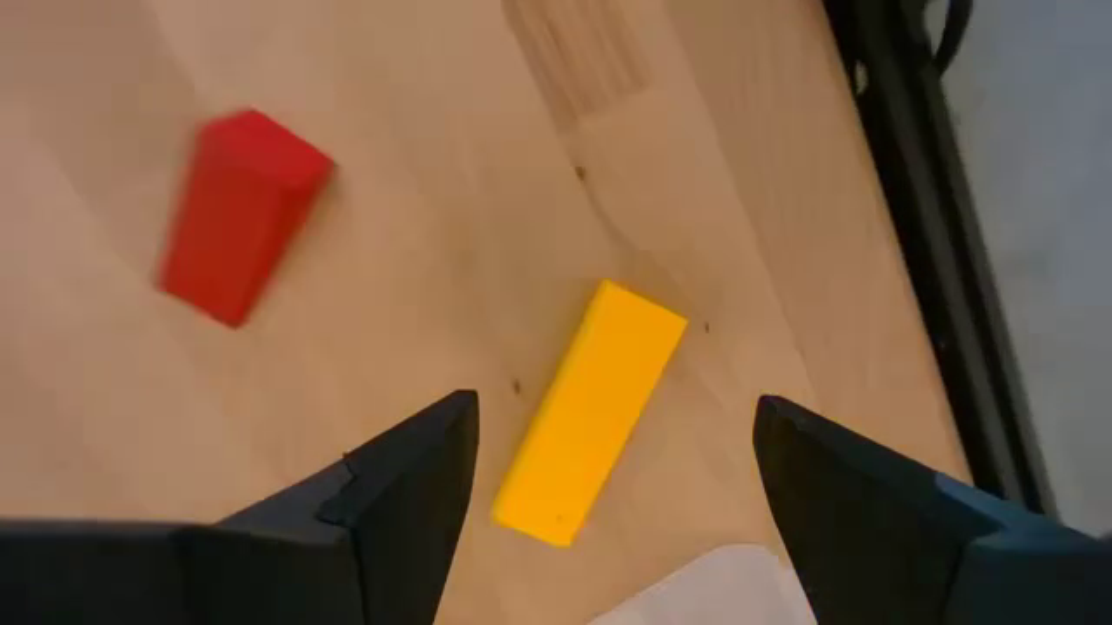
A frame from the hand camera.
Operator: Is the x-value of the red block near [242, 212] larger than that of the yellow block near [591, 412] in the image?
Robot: no
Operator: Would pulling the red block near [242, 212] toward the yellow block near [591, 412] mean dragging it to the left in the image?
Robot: no
